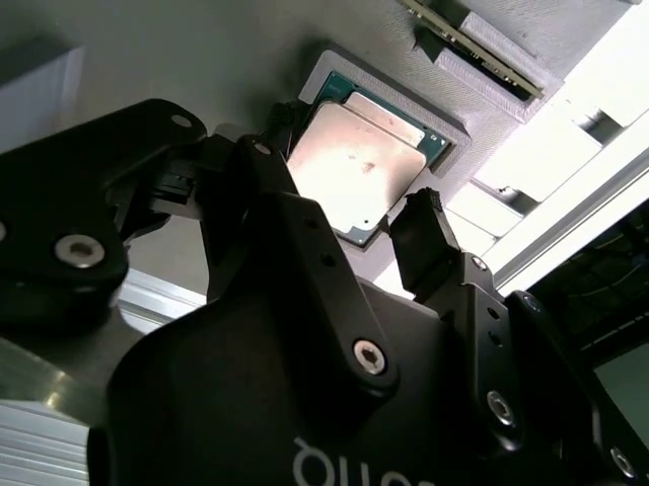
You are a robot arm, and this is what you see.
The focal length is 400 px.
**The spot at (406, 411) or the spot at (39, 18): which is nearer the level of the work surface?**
the spot at (39, 18)

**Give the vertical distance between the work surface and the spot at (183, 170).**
4.5 cm

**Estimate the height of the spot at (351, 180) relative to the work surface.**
1.8 cm

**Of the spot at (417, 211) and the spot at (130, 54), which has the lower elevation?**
the spot at (130, 54)

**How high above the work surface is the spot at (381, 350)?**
9.9 cm

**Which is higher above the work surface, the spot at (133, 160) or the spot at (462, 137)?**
the spot at (133, 160)

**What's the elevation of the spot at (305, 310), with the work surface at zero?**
9.1 cm

